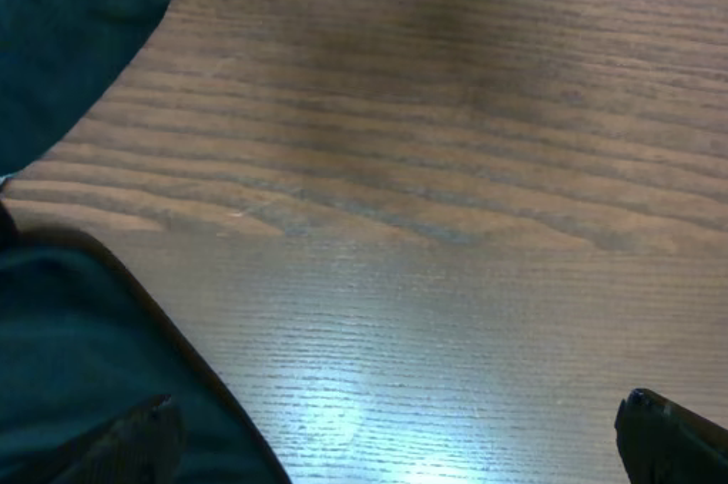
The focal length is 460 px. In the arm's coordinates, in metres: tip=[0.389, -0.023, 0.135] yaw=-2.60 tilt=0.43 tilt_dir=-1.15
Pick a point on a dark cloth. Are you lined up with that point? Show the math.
Dark cloth: pixel (64, 346)
Spot straight below the gripper: (385, 308)
Offset right in the picture ≈ -0.157 m
Offset up in the picture ≈ -0.019 m
Picture right, in the arm's axes = (cos(yaw), sin(yaw)) = (cos(-2.60), sin(-2.60)) = (-0.857, -0.516)
Picture up, in the arm's axes = (-sin(yaw), cos(yaw)) = (0.516, -0.857)
Move = offset right × picture right + offset up × picture up = -0.157 × (-0.857, -0.516) + (-0.019) × (0.516, -0.857) = (0.125, 0.097) m
New position = tip + move = (0.389, -0.023) + (0.125, 0.097) = (0.514, 0.074) m
Distance to move = √(0.125² + 0.097²) = 0.158 m
Lined up (within 0.02 m)? 0.158 ≥ 0.02, so no
